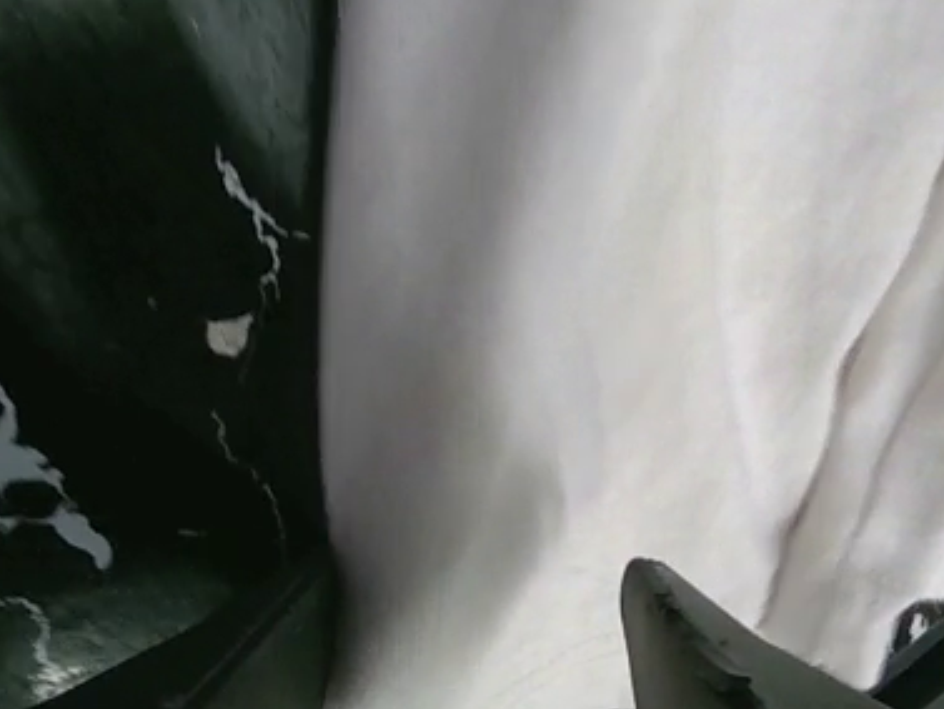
Prompt: How far ahead along the tool axis is the white cloth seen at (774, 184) from the TCP? Round it.
Response: About 5cm

Prompt: Is the gripper lined up with the white cloth to within 4.7cm? Write 1 for yes and 0 for no.
Response: 0

